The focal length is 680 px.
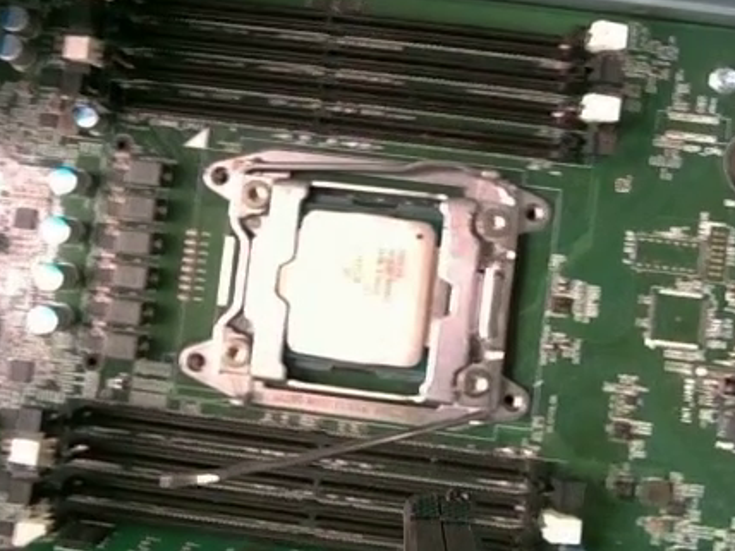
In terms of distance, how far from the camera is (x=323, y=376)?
0.663ft

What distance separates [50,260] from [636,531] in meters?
0.191

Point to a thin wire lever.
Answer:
[339,448]

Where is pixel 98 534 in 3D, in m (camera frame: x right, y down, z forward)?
(-0.078, 0.075, 0.202)

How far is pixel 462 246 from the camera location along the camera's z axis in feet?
0.635

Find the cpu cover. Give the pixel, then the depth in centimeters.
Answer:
(483, 277), 19.5 centimeters

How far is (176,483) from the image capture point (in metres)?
0.203

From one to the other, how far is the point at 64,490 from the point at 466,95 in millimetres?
163

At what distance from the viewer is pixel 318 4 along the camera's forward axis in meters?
0.202

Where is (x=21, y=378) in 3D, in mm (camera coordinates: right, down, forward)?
(-104, 31, 209)

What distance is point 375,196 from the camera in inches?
7.88

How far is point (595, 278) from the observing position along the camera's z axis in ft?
0.652

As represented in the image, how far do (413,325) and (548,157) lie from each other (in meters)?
0.063

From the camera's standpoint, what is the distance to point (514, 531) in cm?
19.5

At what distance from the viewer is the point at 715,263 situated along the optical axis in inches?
7.74

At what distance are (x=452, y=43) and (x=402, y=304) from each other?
0.079 m
